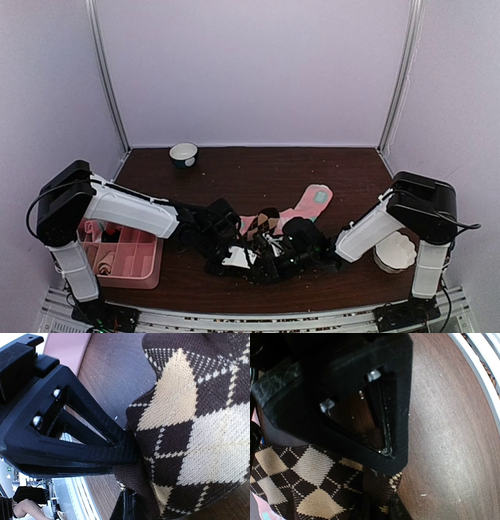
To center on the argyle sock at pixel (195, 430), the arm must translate right.
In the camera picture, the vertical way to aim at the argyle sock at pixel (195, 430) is up.
